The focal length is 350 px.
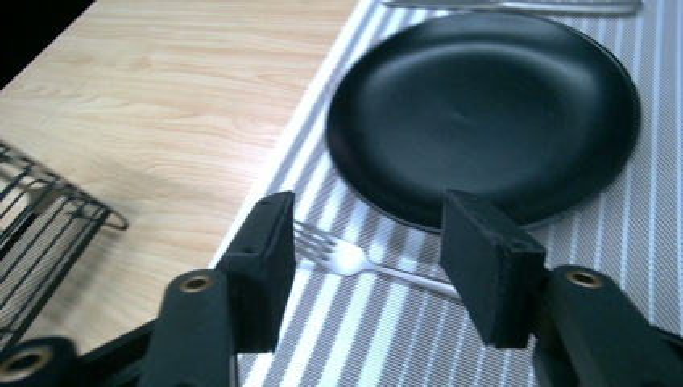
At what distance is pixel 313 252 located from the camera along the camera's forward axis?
25.6 cm

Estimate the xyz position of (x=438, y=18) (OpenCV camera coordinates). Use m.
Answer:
(0.086, -0.153, 0.305)

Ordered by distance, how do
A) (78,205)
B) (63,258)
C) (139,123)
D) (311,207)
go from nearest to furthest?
1. (311,207)
2. (63,258)
3. (78,205)
4. (139,123)

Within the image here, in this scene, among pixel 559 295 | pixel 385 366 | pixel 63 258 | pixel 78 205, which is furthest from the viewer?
pixel 78 205

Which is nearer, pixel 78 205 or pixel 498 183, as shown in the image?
pixel 498 183

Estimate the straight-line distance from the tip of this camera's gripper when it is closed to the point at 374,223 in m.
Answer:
0.145

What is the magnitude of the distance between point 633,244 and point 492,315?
0.631 feet

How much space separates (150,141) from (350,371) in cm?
30.5

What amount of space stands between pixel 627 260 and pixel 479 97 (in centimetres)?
14.9

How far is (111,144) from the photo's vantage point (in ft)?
1.249

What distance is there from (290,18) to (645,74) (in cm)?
35.0

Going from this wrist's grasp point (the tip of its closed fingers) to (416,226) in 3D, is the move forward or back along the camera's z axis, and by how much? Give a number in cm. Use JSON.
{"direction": "forward", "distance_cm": 10.4}

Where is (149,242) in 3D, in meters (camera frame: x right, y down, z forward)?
(-0.164, 0.042, 0.299)

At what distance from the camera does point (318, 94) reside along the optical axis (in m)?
0.339

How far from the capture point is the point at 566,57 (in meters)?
0.264

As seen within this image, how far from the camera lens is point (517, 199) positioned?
0.226 meters

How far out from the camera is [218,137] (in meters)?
0.344

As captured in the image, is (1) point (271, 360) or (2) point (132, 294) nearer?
(1) point (271, 360)

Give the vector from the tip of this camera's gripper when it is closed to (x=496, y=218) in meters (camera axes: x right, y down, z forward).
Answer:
(0.029, -0.001, -0.029)

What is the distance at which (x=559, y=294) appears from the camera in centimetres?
6.3

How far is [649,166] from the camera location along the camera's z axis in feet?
0.742

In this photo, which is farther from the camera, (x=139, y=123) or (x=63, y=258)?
(x=139, y=123)

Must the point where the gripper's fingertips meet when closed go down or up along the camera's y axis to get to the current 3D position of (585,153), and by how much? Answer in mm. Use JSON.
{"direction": "up", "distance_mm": 32}

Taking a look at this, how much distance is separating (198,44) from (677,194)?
0.486 meters

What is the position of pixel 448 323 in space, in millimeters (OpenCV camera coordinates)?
(65, 78, 209)

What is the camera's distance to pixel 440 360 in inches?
7.91

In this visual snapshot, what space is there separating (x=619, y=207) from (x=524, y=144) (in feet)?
0.227
